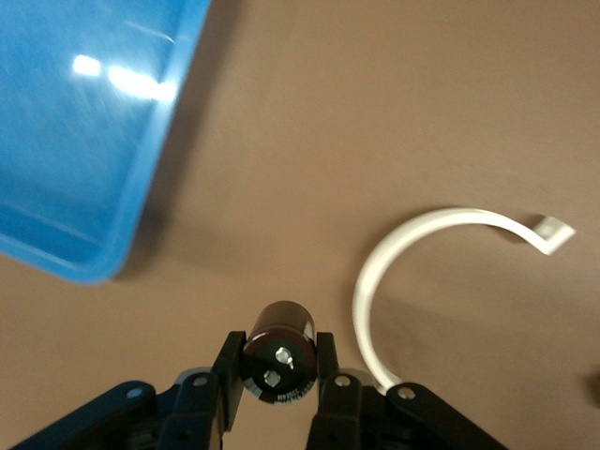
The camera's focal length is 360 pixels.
- Work out how far the capacitor near (279, 350) is from the camera's viewpoint. Use centimetres. Use a full sentence.
- The estimated depth of the capacitor near (279, 350) from the camera is 14.5 centimetres.
- Work out how far the blue tray near (85, 141) is from the camera's viewpoint. Use centimetres. Use a full sentence.
- The estimated depth of the blue tray near (85, 141) from the camera is 28.3 centimetres.
- Work out how far point (182, 150) is from the camera's viewpoint. Use centimetres. Use a full sentence.
- The estimated depth of point (182, 150) from the camera is 28.1 centimetres.
- Work out how far point (322, 188) is from the camera's viewpoint. Use centimetres. Use a full sentence.
- The estimated depth of point (322, 188) from the camera is 28.1 centimetres.
- Work out how far point (109, 337) is from the camera's viewpoint. Use centimetres. Use a full sentence.
- The estimated depth of point (109, 337) from the camera is 31.1 centimetres.
- Work out how far point (425, 115) is from the camera's viewpoint. Use centimetres. Use a full sentence.
- The estimated depth of point (425, 115) from the camera is 26.8 centimetres.
- Can you tell how far point (130, 307) is from the camera? Use centimetres. Use a full sentence.
- The z-distance from the camera to point (130, 307) is 30.5 centimetres.
